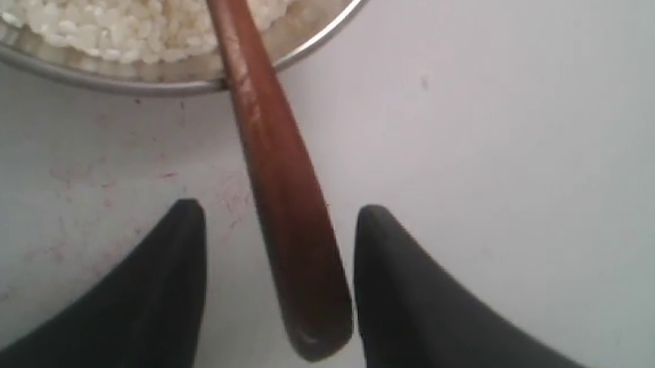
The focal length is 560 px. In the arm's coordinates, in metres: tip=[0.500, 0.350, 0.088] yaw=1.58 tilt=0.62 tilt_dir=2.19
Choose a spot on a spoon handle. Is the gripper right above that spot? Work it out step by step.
Spoon handle: pixel (258, 108)
Going straight down, the gripper lands at: (286, 261)
Gap right in the picture ≈ -0.008 m
Gap up in the picture ≈ 0.033 m
Picture right, in the arm's axes = (cos(yaw), sin(yaw)) = (cos(1.58), sin(1.58)) = (-0.009, 1.000)
Picture up, in the arm's axes = (-sin(yaw), cos(yaw)) = (-1.000, -0.009)
Move = gap right × picture right + gap up × picture up = -0.008 × (-0.009, 1.000) + 0.033 × (-1.000, -0.009) = (-0.033, -0.008) m
Target = tip + move = (0.500, 0.350) + (-0.033, -0.008) = (0.467, 0.342) m
Length of the move = √((-0.033)² + (-0.008)²) = 0.034 m
Lined up (within 0.02 m)? 0.034 ≥ 0.02, so no
